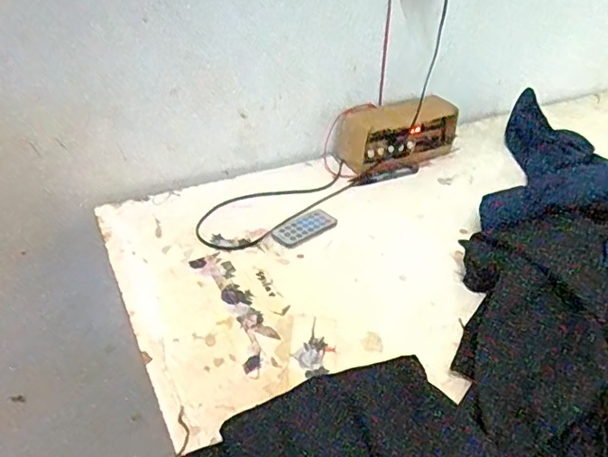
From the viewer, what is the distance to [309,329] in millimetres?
530

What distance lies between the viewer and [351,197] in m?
0.743

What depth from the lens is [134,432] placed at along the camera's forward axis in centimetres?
100.6

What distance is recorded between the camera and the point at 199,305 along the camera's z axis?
55.1 centimetres

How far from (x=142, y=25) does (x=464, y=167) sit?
1.625ft

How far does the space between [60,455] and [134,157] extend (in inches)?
24.38

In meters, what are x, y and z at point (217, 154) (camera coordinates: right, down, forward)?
(-0.125, -0.107, 0.750)

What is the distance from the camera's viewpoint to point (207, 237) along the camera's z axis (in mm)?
641

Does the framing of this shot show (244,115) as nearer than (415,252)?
No

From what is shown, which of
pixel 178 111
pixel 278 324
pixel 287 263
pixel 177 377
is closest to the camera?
pixel 177 377

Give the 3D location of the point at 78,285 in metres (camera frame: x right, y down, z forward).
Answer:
(-0.344, 0.087, 0.786)

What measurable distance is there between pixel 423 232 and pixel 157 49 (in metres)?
0.404

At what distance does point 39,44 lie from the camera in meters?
0.517

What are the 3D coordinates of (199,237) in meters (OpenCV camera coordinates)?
(-0.129, 0.011, 0.638)

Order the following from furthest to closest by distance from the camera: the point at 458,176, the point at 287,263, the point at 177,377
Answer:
the point at 458,176
the point at 287,263
the point at 177,377

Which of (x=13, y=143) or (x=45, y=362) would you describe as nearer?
(x=13, y=143)

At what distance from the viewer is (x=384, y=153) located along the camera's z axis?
2.562 feet

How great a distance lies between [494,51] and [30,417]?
99.7 centimetres

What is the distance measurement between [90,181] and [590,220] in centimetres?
59.1

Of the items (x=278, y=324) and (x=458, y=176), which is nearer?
(x=278, y=324)

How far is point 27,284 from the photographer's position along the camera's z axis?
2.348 feet

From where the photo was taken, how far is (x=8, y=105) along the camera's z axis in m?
0.534

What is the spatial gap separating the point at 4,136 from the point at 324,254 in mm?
380
